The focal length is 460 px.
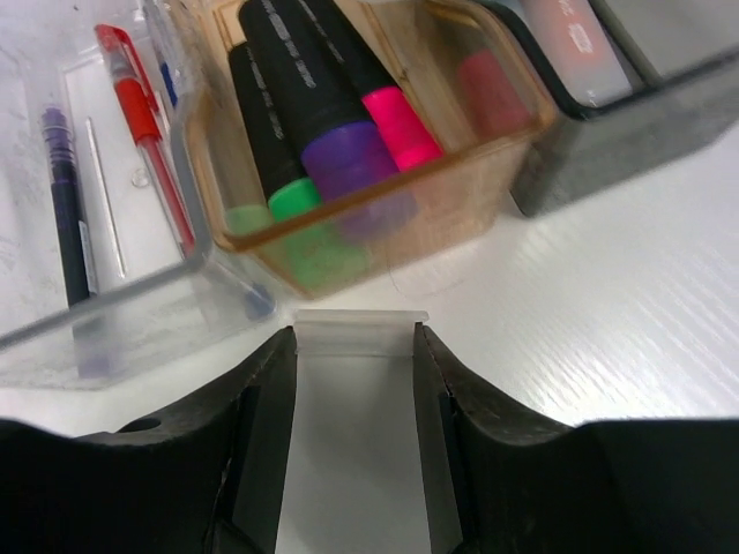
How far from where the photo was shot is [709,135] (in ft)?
0.494

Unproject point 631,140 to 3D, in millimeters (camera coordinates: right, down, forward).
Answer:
(74, -40, 128)

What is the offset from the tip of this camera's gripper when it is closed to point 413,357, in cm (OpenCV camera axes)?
(1.9, 0.6, 0.2)

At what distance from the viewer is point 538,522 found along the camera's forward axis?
49 mm

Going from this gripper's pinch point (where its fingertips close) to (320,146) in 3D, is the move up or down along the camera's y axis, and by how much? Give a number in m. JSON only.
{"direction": "up", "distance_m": 0.060}

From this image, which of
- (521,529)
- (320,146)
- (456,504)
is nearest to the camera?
(521,529)

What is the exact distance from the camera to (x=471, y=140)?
0.550 feet

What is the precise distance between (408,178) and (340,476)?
0.095 metres

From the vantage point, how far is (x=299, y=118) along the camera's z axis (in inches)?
5.72

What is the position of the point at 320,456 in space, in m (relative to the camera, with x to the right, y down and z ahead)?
(-0.016, 0.056, 0.145)

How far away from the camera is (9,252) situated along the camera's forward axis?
0.178 meters

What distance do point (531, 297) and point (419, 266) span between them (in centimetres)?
3.9

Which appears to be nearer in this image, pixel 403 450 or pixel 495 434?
pixel 495 434

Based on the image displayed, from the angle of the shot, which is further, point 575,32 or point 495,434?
point 575,32

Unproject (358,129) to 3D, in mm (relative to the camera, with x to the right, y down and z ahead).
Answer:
(-4, -47, 141)

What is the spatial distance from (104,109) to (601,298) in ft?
0.684

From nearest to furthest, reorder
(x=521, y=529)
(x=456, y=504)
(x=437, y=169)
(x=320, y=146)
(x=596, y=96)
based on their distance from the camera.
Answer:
(x=521, y=529) → (x=456, y=504) → (x=437, y=169) → (x=320, y=146) → (x=596, y=96)

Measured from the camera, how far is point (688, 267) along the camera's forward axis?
14.9cm

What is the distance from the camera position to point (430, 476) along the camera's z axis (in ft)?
0.382

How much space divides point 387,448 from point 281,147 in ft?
0.341

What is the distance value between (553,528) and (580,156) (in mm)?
107

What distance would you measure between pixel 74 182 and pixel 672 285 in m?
0.222

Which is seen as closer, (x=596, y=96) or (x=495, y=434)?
(x=495, y=434)

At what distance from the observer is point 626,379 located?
5.58 inches

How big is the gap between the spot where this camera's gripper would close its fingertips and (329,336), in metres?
0.010

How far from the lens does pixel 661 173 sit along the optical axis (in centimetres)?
16.0

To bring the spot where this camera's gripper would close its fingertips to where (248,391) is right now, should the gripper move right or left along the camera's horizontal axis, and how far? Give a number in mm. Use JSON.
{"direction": "left", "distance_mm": 20}
